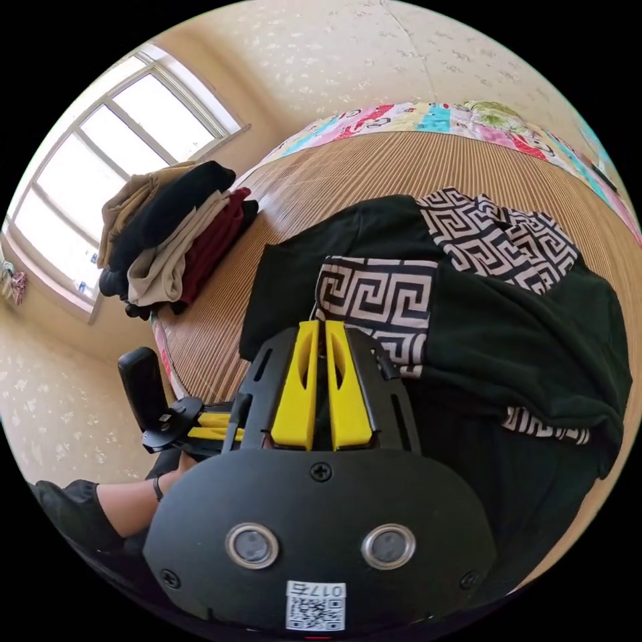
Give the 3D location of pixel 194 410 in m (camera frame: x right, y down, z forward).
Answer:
(-0.150, 0.100, 0.185)

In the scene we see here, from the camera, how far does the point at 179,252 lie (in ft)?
0.994

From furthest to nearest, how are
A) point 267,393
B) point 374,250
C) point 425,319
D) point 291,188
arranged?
point 291,188, point 374,250, point 425,319, point 267,393

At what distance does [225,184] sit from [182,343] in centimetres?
36.9

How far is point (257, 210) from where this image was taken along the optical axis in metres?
0.421

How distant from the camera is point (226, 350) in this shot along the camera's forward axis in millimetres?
246

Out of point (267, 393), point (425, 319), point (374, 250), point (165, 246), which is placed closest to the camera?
point (267, 393)

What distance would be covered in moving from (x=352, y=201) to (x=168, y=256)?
0.361 metres

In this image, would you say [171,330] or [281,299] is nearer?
[281,299]

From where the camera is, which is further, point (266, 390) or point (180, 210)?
point (180, 210)

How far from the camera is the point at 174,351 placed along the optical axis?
326 mm

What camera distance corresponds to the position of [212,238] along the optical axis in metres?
0.361

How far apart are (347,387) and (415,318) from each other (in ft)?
0.344

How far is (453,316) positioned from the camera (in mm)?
133

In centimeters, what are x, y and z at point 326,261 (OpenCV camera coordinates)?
(0.9, -7.4, 20.5)

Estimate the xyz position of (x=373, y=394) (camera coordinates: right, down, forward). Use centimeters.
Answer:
(2.3, 2.7, 7.2)

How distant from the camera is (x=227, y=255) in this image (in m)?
0.394

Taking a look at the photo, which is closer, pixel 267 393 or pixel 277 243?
pixel 267 393

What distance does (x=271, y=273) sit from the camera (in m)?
0.245

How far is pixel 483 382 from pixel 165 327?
2.053 ft

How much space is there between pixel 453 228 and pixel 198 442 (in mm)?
358

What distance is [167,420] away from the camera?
6.62 inches

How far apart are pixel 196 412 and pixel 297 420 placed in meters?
0.192
